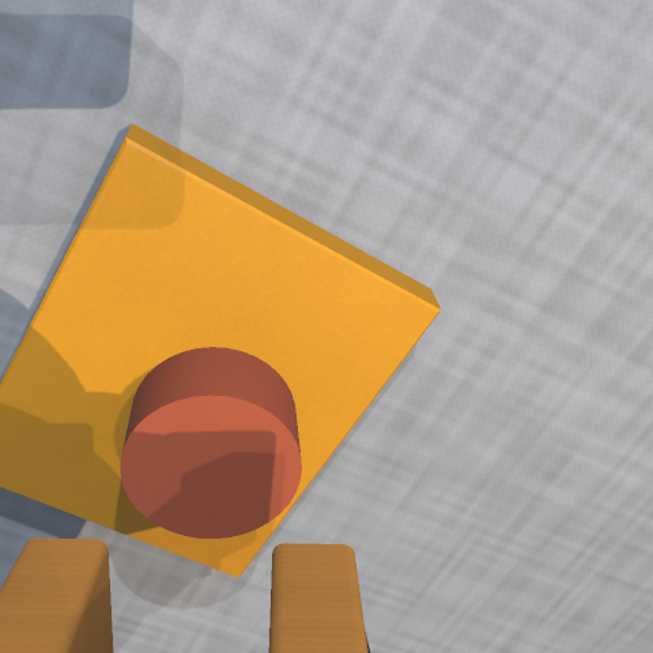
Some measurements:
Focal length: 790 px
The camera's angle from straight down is 29°.
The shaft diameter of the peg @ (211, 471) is 28 millimeters.
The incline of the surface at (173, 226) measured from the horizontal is 0°.
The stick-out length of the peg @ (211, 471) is 14 millimeters.
